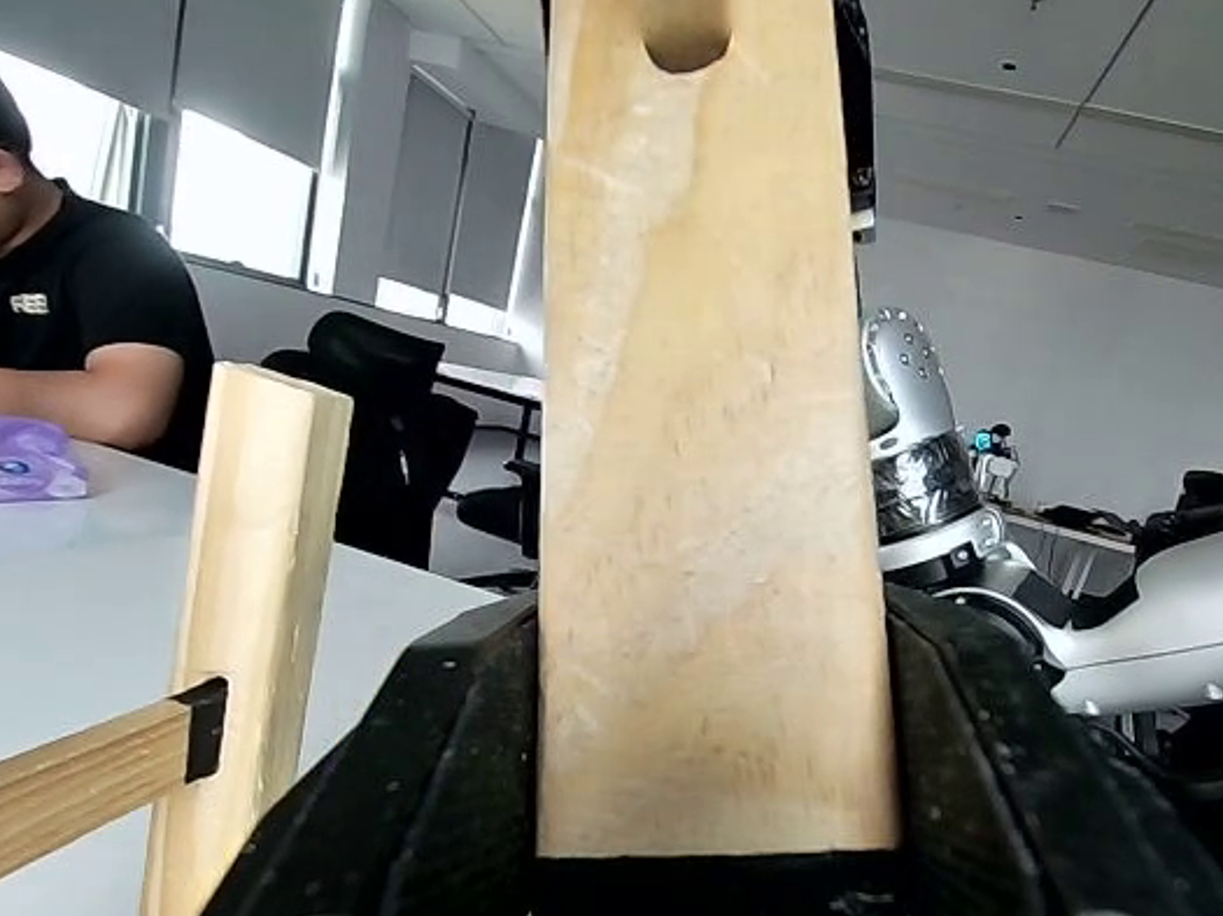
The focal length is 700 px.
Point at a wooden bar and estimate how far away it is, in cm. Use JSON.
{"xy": [1, 816], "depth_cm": 15.7}
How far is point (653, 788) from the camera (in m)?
0.072
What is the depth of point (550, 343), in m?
0.079
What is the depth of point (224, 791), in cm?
21.2
